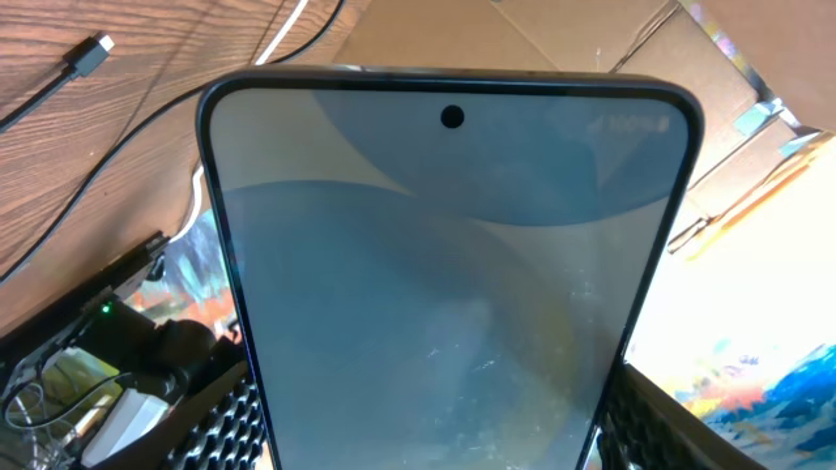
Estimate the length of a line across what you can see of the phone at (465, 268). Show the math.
Real size ≈ 7.3 cm
Edge pixels: (227, 268), (653, 268)
Size in the image = 653 − 227 = 426 px
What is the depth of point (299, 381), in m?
0.085
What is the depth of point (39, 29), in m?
0.206
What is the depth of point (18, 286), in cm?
35.2
